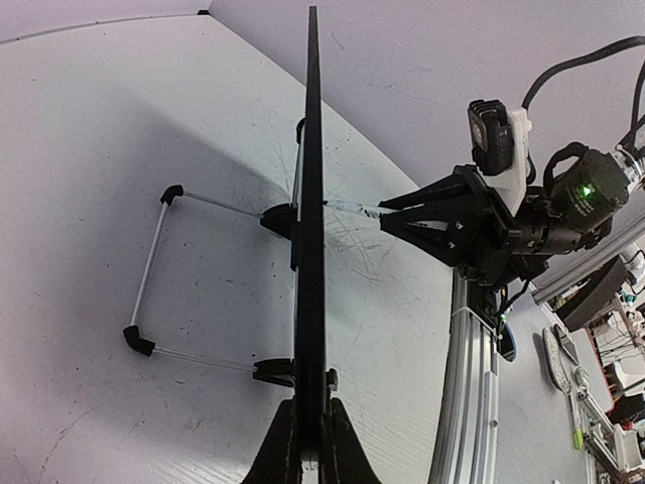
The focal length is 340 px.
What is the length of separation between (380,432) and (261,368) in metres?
0.134

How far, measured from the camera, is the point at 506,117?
20.8 centimetres

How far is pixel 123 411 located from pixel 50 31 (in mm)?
527

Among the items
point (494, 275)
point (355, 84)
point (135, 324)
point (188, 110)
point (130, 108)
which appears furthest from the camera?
point (355, 84)

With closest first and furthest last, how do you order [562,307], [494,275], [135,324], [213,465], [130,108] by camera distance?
[213,465] → [135,324] → [494,275] → [130,108] → [562,307]

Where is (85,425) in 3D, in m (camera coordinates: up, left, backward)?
(-0.119, 0.144, -0.160)

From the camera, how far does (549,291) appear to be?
717mm

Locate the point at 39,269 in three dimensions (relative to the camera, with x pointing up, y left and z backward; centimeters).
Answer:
(-2.5, 20.0, -19.4)

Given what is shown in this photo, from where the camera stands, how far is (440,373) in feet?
1.255

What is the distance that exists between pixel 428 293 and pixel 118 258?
39.6cm

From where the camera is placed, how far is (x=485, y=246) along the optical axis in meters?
0.255

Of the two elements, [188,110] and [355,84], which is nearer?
[188,110]

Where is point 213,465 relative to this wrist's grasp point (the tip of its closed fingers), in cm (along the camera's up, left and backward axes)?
(-10.5, 6.9, -9.8)

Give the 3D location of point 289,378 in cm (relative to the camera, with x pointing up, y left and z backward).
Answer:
(-11.4, 1.9, -25.8)

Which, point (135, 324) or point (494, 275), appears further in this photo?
point (494, 275)

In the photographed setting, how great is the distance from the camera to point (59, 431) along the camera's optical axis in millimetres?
147

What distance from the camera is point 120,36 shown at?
1.331 ft

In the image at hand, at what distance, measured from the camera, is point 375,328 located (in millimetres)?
364

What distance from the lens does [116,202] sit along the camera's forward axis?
0.874ft

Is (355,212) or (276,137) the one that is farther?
(276,137)

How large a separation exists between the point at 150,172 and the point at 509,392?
580 mm

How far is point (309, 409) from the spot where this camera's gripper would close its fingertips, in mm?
22

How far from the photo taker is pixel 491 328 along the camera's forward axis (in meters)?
0.498

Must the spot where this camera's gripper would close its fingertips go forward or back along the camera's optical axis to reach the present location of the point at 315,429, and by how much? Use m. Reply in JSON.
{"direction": "back", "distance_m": 0.021}

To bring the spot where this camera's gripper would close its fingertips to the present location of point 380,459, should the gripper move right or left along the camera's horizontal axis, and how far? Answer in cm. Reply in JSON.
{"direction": "right", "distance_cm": 6.0}

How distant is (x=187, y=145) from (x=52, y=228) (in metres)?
0.183

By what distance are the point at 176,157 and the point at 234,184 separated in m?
0.070
